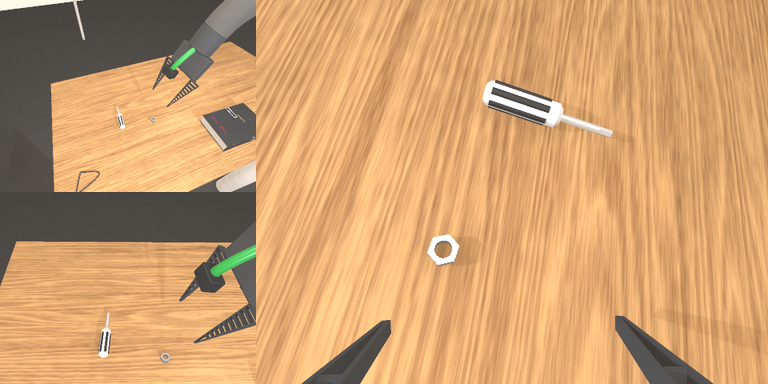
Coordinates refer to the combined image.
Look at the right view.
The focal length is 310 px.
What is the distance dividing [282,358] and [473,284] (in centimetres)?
10.1

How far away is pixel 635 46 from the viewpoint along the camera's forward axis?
277mm

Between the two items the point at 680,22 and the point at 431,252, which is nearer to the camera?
the point at 431,252

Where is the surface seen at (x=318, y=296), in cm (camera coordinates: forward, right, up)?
(16.8, -10.5, -5.7)

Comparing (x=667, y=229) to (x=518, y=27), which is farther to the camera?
(x=518, y=27)

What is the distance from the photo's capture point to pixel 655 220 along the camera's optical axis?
0.222 metres

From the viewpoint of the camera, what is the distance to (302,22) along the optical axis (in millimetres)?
222

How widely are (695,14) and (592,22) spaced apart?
0.116m

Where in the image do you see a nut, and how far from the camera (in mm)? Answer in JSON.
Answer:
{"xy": [436, 243], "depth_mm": 180}

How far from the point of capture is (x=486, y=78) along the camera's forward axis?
0.774 feet

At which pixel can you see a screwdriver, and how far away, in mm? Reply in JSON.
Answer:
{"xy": [533, 107], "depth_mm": 214}

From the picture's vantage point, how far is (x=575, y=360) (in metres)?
0.181

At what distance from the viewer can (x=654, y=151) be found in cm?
24.2

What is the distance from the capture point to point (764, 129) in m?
0.273

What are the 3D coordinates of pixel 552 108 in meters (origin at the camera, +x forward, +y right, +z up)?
(0.215, 0.028, 0.058)

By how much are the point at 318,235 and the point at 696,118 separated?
29.4cm

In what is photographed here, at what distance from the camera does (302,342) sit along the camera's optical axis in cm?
16.0

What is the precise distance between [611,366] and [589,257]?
0.212 feet

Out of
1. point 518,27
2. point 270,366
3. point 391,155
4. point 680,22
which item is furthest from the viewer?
point 680,22
